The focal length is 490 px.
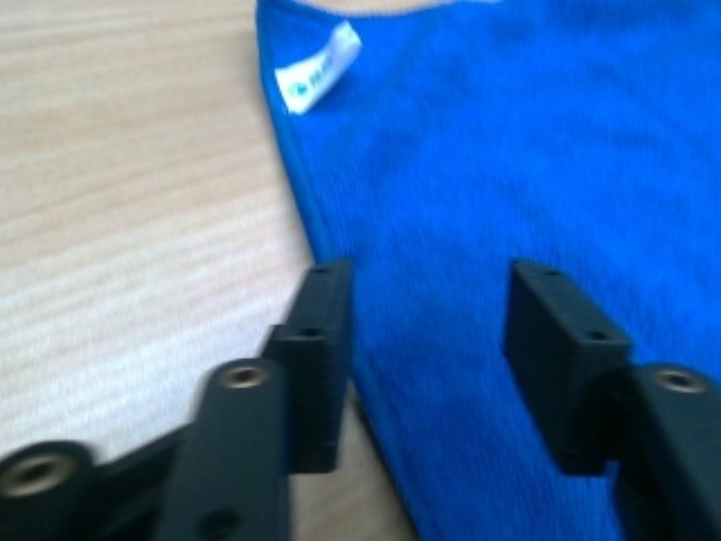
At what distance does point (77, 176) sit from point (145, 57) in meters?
0.06

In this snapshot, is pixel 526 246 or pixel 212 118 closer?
pixel 526 246

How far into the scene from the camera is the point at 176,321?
0.438 feet

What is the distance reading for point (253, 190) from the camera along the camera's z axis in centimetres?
15.8

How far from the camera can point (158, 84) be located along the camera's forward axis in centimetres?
17.9

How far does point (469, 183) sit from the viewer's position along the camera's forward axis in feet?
0.53

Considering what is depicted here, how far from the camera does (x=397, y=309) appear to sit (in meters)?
0.14

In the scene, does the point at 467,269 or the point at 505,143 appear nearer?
the point at 467,269

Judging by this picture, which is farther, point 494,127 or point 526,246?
point 494,127

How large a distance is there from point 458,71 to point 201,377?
14.2 centimetres

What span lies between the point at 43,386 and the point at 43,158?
0.251ft

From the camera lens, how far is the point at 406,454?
121 millimetres

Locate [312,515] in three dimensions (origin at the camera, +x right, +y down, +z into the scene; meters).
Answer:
(-0.011, 0.056, 0.112)

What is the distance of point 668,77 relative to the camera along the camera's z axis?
19.4cm

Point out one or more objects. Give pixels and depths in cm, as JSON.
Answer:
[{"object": "white label", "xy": [318, 68], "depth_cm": 18.1}]

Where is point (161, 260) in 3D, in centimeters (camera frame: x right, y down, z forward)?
(-5.7, -0.3, 14.3)

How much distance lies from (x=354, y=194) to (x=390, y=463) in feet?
0.26

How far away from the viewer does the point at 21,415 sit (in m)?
0.12
